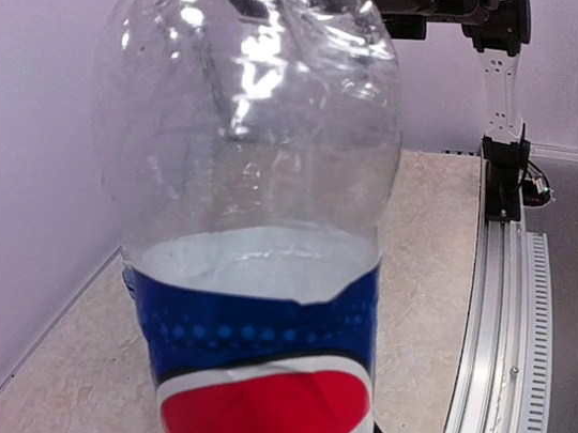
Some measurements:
**Question:** What's the camera depth reading for the surface at (97,338)?
**Answer:** It's 23 inches away.

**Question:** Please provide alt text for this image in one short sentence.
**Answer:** A clear plastic bottle with a colourful label in front of a robotic workspace.

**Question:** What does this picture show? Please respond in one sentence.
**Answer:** The picture shows a close view of a clear plastic bottle with a blue, white and red label, in front of a beige surface and some robotic equipment.

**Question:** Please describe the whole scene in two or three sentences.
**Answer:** A transparent plastic bottle with a blue, white and red label dominates the foreground. Behind it is a beige, mottled surface bordered by pale, slightly purple walls. On the right, a black and white mechanical arm stands beside a long metal rail, with some wires visible nearby.

**Question:** Please report the distance between the lens and the surface at (63,134).
**Answer:** The camera is 26 inches from the surface at (63,134).

**Question:** Camera distance of the metal rail at (489,346)?
**Answer:** 17 inches or so.

